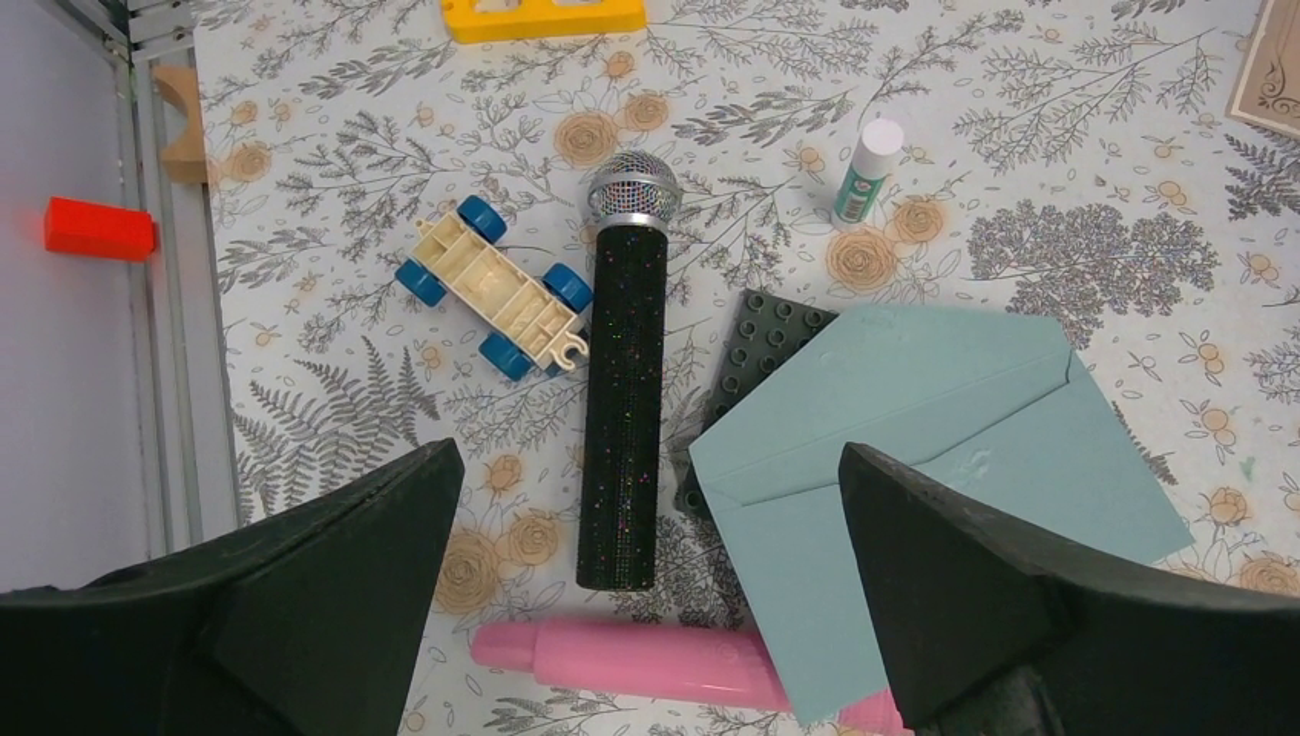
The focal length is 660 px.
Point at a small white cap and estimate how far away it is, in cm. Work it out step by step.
Pixel: (877, 146)
Endpoints: (863, 176), (890, 122)
Size in pixels = sqrt((890 - 863)^2 + (176 - 122)^2) = 60 px
Physical size: about 2.7 cm
Depth = focal length * physical size / size in pixels = 660 * 2.7 / 60 = 29.7 cm
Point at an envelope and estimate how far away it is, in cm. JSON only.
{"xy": [958, 387], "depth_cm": 33.6}
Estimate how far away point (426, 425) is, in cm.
37.2
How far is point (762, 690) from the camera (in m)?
0.297
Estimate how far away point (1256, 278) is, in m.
0.354
